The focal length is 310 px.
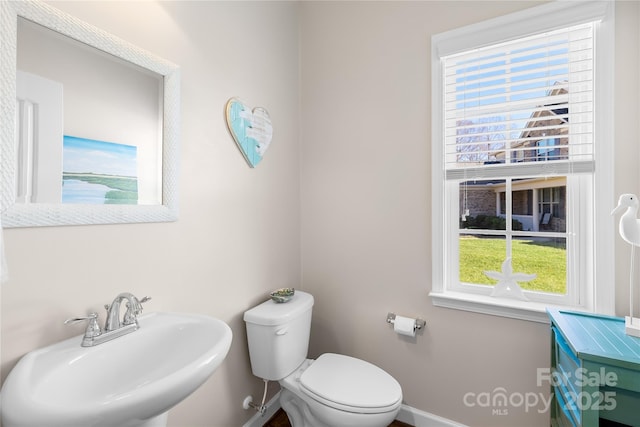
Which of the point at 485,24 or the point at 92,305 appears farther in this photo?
the point at 485,24

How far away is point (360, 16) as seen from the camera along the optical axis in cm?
185

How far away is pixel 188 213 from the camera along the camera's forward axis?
133 cm

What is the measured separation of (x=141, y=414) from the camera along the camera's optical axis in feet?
2.29

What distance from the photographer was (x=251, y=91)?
1.67 meters

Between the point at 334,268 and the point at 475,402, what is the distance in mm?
1017

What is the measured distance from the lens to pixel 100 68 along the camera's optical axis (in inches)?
41.4

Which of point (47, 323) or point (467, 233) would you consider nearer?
point (47, 323)

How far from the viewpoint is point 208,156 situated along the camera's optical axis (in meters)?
1.42

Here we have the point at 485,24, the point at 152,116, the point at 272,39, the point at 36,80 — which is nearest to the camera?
the point at 36,80

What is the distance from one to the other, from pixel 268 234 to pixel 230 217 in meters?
0.31

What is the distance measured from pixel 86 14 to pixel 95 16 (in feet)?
0.09

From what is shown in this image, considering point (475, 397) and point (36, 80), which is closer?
point (36, 80)

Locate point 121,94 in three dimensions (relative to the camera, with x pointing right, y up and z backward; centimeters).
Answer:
(-72, 43, -111)

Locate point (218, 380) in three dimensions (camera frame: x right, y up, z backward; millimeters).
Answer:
(-484, -796, -1466)

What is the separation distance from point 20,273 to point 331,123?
1.61m

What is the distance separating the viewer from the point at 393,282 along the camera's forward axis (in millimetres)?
1785

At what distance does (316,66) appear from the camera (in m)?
2.01

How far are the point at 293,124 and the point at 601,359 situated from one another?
181 cm

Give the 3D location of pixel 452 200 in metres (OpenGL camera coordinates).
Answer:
(0.73, 0.07, -1.70)

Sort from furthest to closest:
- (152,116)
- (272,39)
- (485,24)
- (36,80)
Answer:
(272,39), (485,24), (152,116), (36,80)

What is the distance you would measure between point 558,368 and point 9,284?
1.92m

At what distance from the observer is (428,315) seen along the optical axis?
5.53 feet
